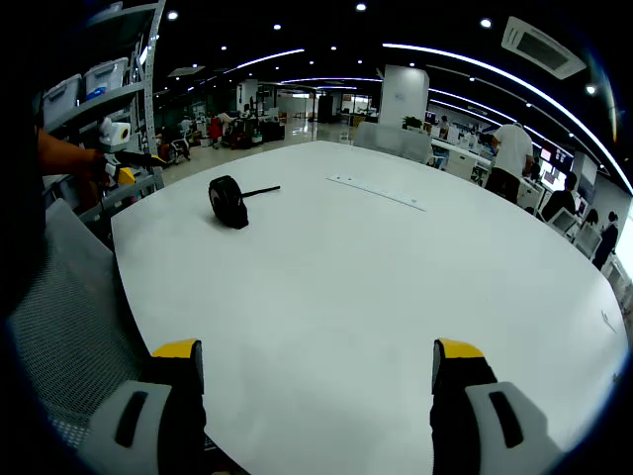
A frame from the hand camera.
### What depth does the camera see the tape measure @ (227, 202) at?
About 353 millimetres from the camera.

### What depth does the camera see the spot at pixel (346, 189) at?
About 550 millimetres from the camera.

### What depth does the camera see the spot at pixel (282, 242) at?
About 346 millimetres from the camera.

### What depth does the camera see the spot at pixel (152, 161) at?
About 307 millimetres from the camera.

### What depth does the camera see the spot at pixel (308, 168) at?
About 689 millimetres from the camera.

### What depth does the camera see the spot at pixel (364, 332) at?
About 222 millimetres from the camera.

